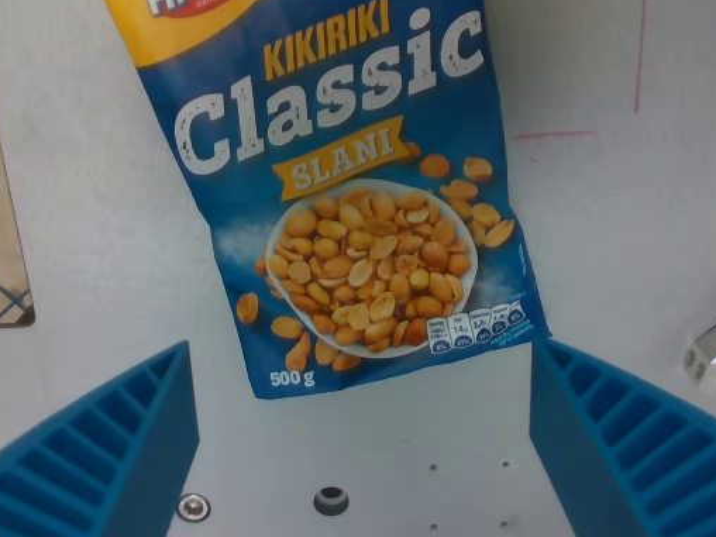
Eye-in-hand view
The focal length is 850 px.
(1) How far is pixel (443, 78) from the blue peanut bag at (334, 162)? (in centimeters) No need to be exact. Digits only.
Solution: 4
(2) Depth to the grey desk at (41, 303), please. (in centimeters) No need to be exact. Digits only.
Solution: 32
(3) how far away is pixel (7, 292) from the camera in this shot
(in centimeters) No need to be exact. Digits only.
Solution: 32
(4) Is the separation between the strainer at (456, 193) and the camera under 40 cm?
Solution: strainer not visible
